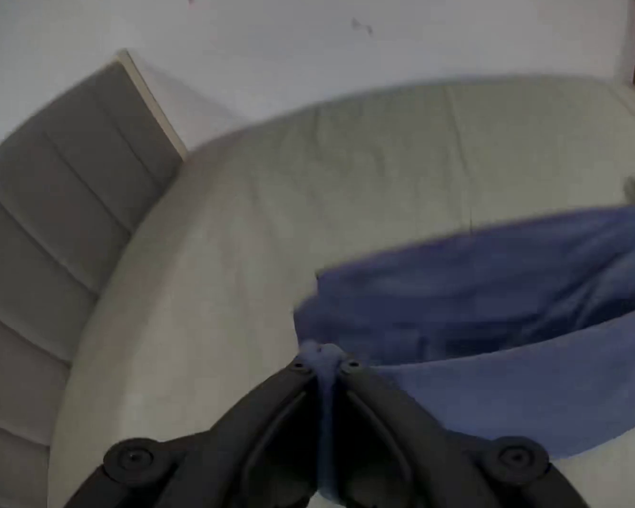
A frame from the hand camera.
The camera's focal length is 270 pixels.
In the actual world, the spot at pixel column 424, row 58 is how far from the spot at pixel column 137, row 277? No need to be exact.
829 millimeters
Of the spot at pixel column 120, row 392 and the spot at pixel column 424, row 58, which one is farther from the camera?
the spot at pixel column 424, row 58
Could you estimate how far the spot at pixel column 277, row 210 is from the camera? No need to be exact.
486 millimeters
